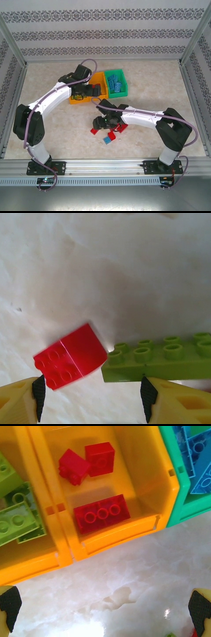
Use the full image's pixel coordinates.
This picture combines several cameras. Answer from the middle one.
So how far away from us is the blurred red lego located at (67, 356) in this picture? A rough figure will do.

approx. 120 millimetres

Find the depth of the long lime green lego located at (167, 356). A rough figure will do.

approx. 95 millimetres

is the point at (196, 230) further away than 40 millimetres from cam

yep

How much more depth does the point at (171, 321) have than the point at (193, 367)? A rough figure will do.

approx. 24 millimetres

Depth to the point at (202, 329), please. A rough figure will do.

approx. 109 millimetres

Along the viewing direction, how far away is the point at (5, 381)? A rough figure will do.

approx. 173 millimetres

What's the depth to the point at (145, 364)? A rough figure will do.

approx. 95 millimetres

